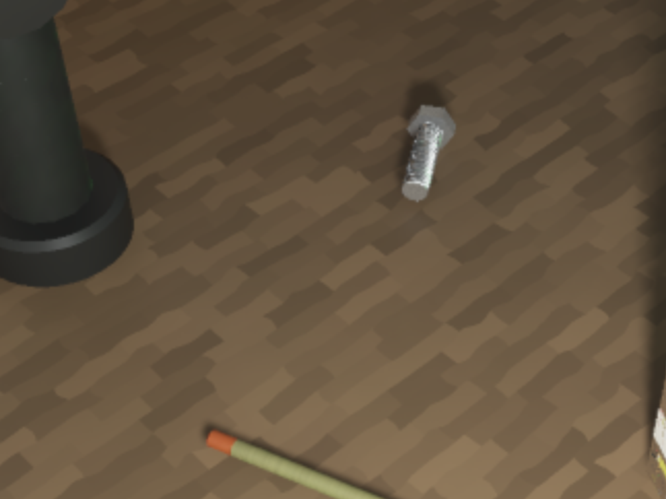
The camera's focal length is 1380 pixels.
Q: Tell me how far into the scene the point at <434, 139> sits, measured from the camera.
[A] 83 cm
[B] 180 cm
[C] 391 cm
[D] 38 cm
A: [A]
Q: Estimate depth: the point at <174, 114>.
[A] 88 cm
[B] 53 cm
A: [A]
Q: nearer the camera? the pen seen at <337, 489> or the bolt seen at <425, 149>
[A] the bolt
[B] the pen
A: [B]
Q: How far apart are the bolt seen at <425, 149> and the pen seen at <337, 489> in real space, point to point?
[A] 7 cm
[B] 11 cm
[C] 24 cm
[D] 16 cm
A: [C]
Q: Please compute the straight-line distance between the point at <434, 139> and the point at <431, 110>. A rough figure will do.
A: 2 cm
